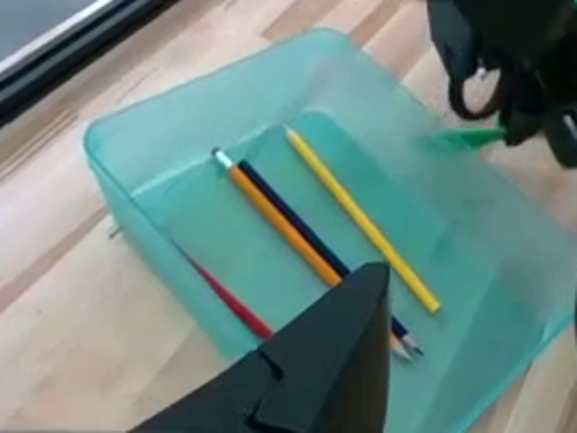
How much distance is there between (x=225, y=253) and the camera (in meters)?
0.448

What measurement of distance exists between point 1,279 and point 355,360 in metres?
0.388

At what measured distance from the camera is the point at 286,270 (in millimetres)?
445

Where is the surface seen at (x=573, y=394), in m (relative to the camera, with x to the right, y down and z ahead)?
(0.171, 0.109, 0.406)

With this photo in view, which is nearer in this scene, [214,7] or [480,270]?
[480,270]

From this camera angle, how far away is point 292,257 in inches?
17.75

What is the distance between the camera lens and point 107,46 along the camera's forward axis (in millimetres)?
541

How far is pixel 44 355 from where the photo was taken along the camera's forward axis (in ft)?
1.327

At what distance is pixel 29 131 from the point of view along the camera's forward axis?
0.490 m

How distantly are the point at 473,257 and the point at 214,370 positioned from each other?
0.179 metres

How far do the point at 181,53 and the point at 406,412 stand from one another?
0.313 meters

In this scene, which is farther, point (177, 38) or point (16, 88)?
point (177, 38)

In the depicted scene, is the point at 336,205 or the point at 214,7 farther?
the point at 214,7

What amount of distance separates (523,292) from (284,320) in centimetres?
15.5

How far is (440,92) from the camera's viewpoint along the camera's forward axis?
0.551m

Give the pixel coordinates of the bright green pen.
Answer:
(477, 135)

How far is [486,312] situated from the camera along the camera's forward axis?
43.6 centimetres

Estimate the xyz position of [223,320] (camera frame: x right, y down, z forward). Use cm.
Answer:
(-3.1, 5.3, 37.7)
